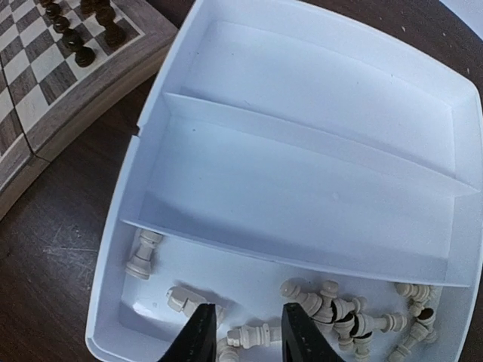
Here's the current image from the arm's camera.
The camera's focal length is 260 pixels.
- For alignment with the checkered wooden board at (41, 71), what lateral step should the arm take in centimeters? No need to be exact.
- left by 17 cm
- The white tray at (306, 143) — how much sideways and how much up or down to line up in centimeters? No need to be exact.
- right by 4 cm; up by 4 cm
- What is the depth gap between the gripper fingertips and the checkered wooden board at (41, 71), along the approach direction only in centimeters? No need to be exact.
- 11 cm
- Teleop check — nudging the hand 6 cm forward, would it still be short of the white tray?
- yes
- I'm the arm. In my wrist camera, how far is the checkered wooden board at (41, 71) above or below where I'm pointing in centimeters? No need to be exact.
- up by 11 cm
